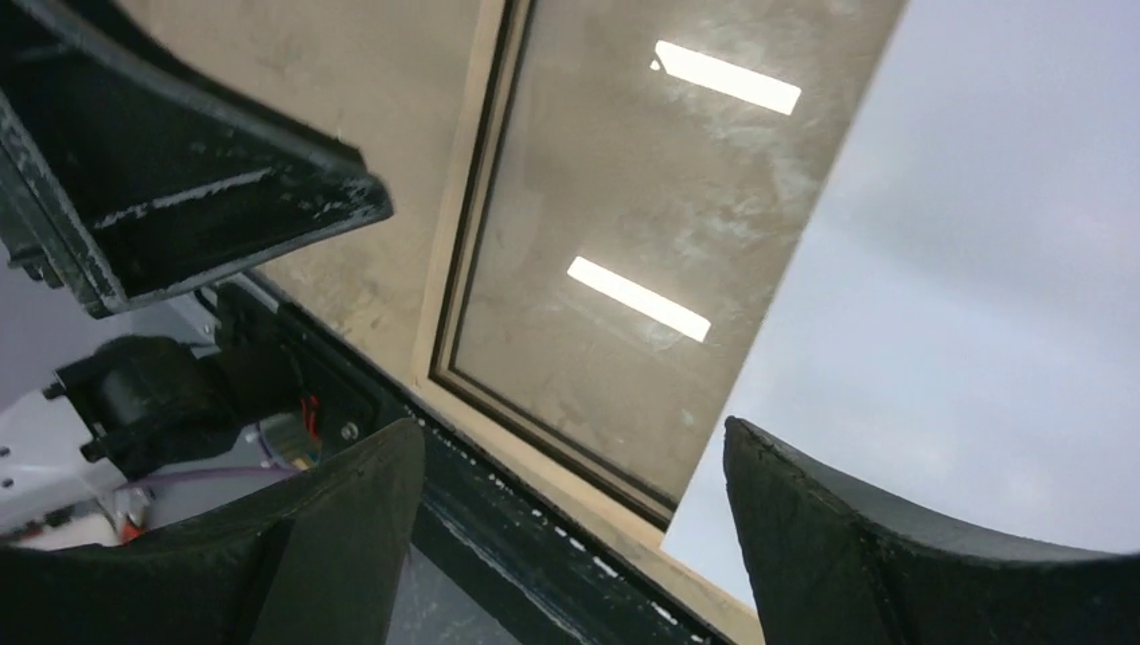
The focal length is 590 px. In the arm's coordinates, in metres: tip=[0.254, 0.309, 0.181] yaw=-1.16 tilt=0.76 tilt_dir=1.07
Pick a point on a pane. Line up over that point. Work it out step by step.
Pane: pixel (671, 144)
Spot straight below the gripper: (746, 317)
Offset right in the image ≈ -0.040 m
Offset up in the image ≈ 0.083 m
Image right, in the arm's axes = (cos(yaw), sin(yaw)) = (cos(-1.16), sin(-1.16)) = (0.399, -0.917)
Image up, in the arm's axes = (-sin(yaw), cos(yaw)) = (0.917, 0.399)
Move = offset right * image right + offset up * image up = -0.040 * (0.399, -0.917) + 0.083 * (0.917, 0.399) = (0.060, 0.070) m
Goal = tip + move = (0.254, 0.309) + (0.060, 0.070) = (0.314, 0.379) m
Distance to move = sqrt(0.060^2 + 0.070^2) = 0.092 m
Lined up to begin with (within 0.02 m)? 0.092 >= 0.02, so no
